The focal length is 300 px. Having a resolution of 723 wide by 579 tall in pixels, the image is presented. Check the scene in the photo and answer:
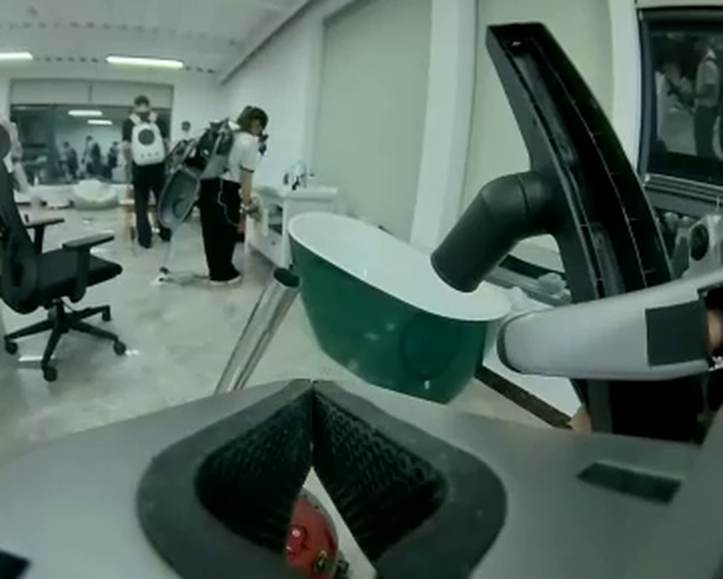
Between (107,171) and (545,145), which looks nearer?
(545,145)

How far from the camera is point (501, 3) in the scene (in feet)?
3.90

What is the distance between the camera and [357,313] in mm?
1369

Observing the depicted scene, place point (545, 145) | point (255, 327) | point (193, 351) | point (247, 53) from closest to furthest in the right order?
point (545, 145), point (255, 327), point (193, 351), point (247, 53)

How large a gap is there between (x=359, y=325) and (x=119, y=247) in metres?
2.76

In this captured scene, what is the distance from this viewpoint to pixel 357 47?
209.8 cm

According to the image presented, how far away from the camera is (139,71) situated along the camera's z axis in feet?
10.70

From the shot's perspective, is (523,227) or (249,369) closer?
(523,227)

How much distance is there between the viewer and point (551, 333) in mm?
109

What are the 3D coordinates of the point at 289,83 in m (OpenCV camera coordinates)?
(-0.738, -2.249, 2.743)

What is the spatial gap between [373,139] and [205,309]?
1787mm

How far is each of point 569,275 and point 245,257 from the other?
3.04 meters

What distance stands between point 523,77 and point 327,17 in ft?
10.97

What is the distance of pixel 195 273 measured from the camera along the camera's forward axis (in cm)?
226.7

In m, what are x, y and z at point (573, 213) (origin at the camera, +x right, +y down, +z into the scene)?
(0.098, -0.031, 0.125)

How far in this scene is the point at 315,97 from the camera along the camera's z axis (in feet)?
8.54

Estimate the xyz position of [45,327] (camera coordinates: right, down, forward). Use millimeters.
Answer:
(-1572, 282, 1060)

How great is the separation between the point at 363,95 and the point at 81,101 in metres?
4.91

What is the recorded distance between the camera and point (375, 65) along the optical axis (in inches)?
78.81

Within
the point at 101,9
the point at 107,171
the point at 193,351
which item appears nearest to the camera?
the point at 193,351

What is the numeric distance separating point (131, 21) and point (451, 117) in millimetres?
4266

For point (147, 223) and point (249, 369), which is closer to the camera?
point (249, 369)

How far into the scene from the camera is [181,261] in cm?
248.1
